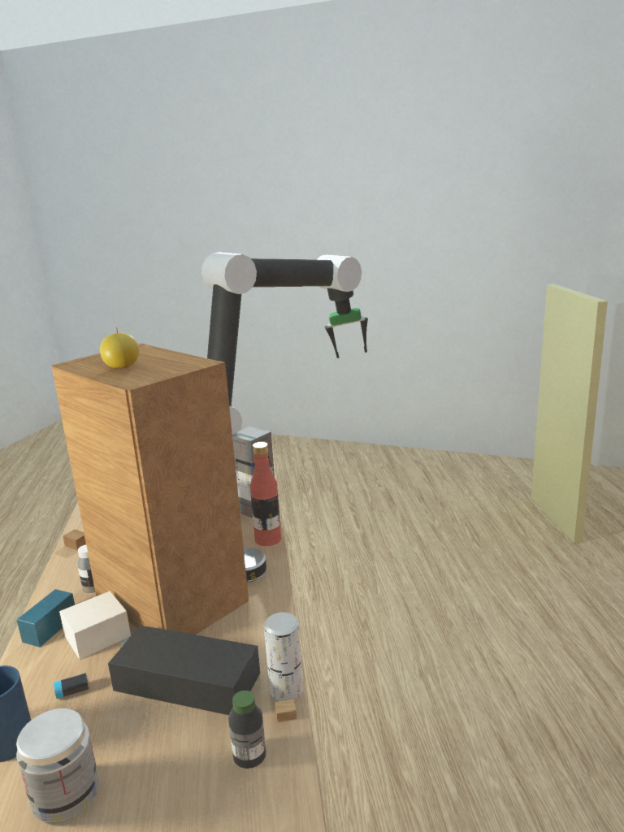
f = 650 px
Q1. Does the can at x=283, y=656 fit in 0.08 metres of space side to side?
a) Yes
b) No
A1. a

Q2. The can at x=283, y=656: how long?
a) 0.074 metres
b) 0.039 metres
c) 0.137 metres
d) 0.021 metres
A2. c

